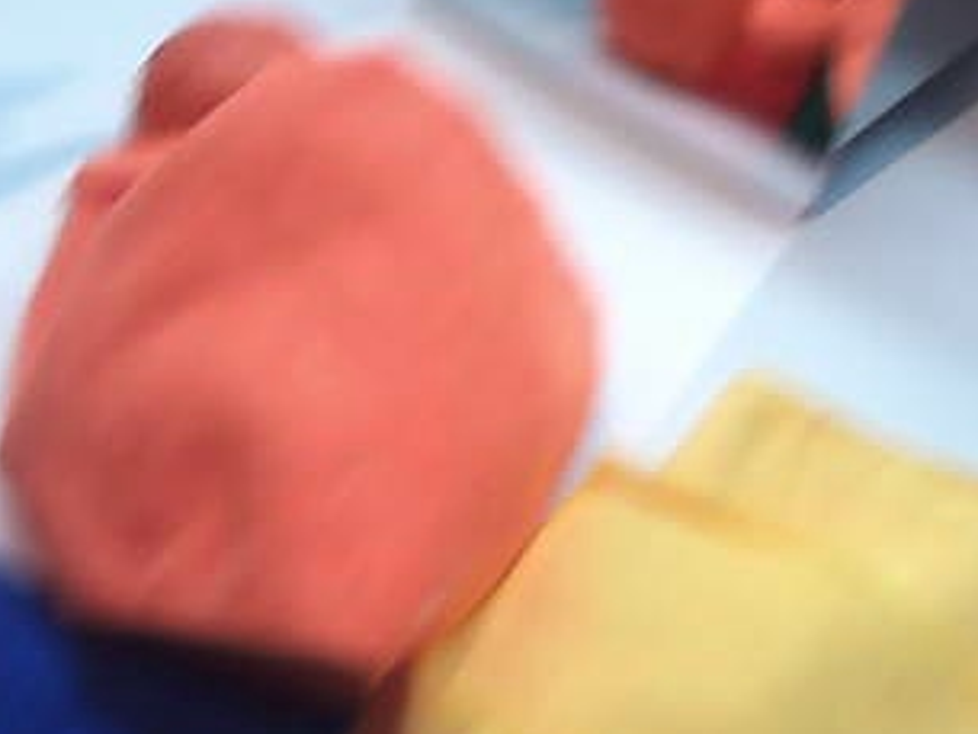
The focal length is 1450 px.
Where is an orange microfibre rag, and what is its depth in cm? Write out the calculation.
Position in the image: (309, 354)
Opposite edges: (213, 645), (406, 67)
Size in the image = sqrt((406 - 213)**2 + (645 - 67)**2) = 609 px
Real size ~ 15.7 cm
Depth = focal length * real size / size in the image = 1450 * 15.7 / 609 = 37.4 cm
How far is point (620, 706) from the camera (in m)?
0.362
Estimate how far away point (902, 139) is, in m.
0.591
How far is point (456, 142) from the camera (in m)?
0.400
